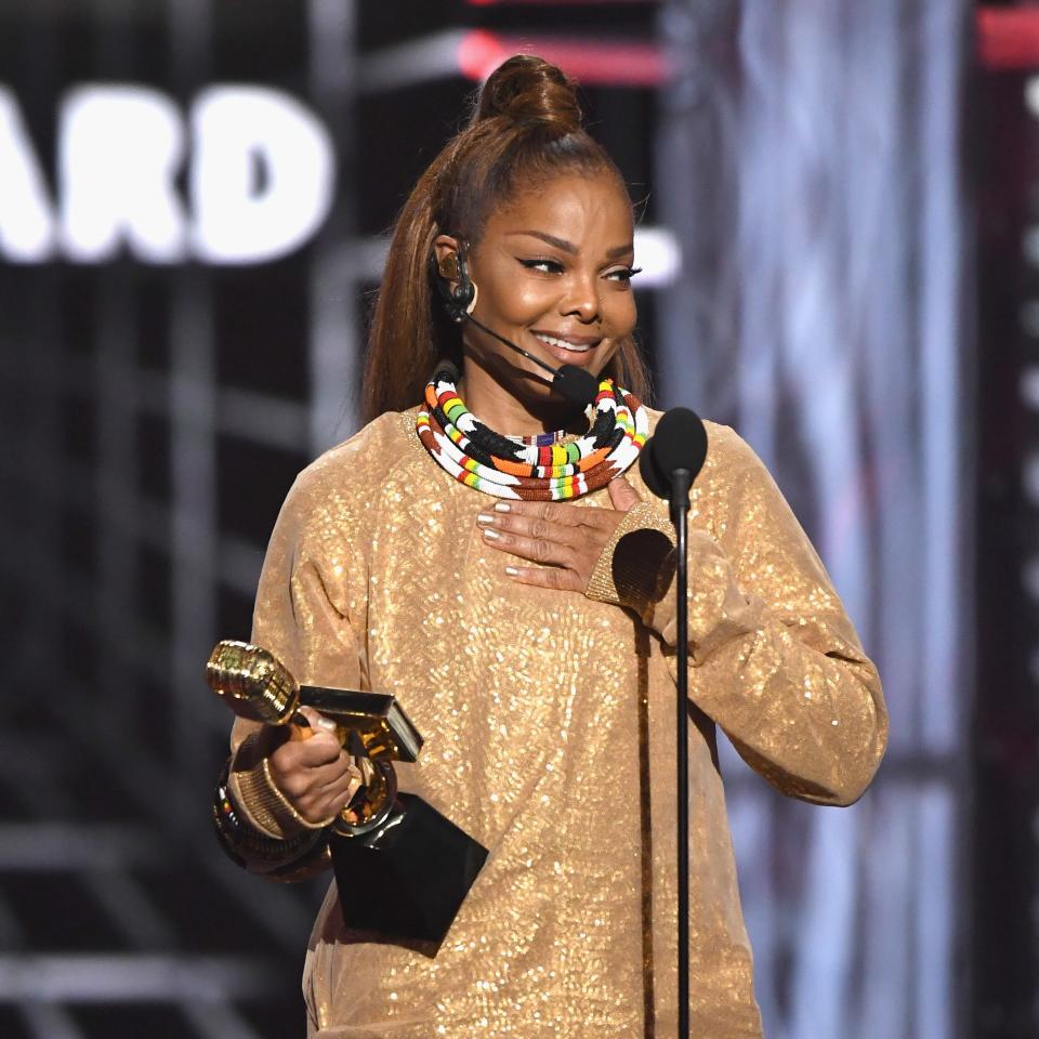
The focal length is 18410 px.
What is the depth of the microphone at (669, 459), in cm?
1591.0
